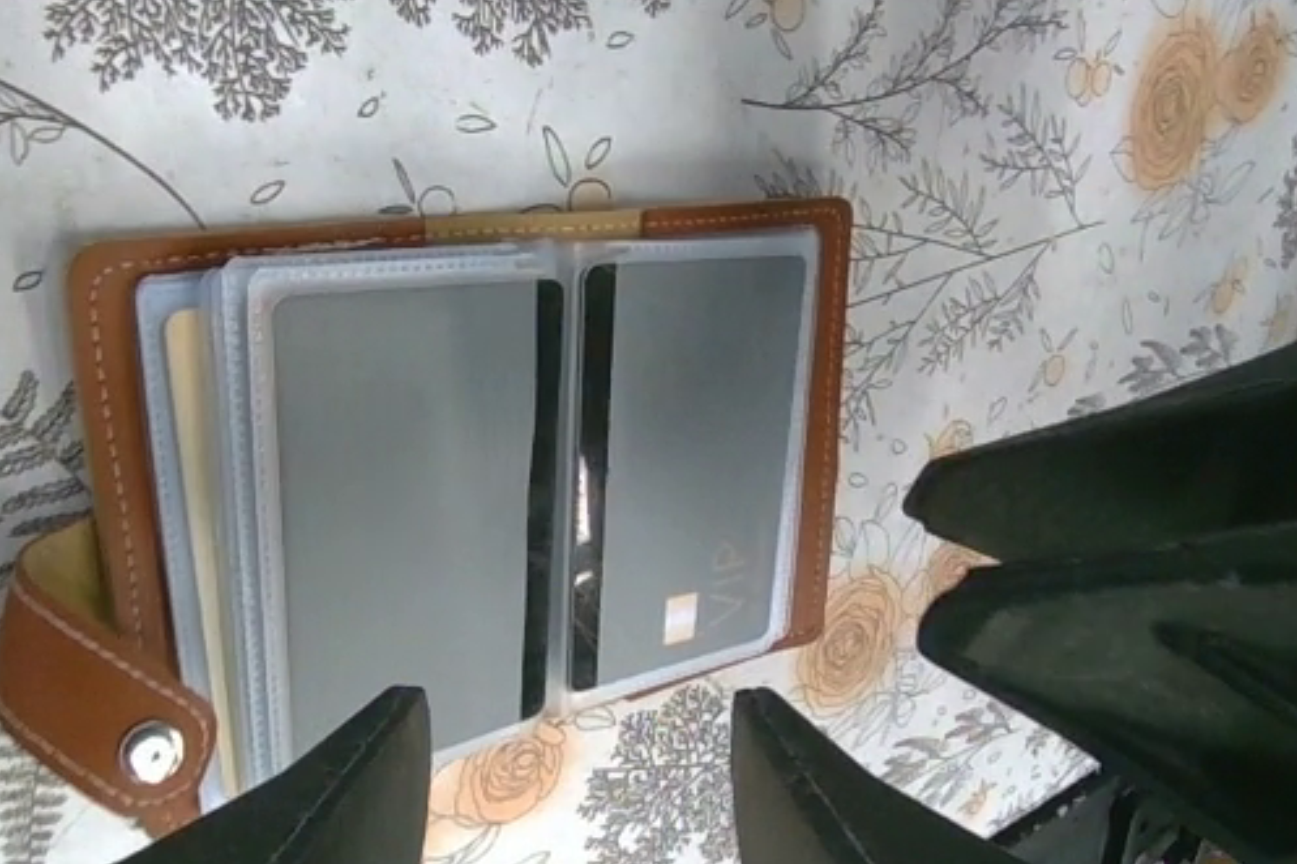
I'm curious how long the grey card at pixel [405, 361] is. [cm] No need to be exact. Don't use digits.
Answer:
seven centimetres
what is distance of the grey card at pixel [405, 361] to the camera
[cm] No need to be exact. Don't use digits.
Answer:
eighteen centimetres
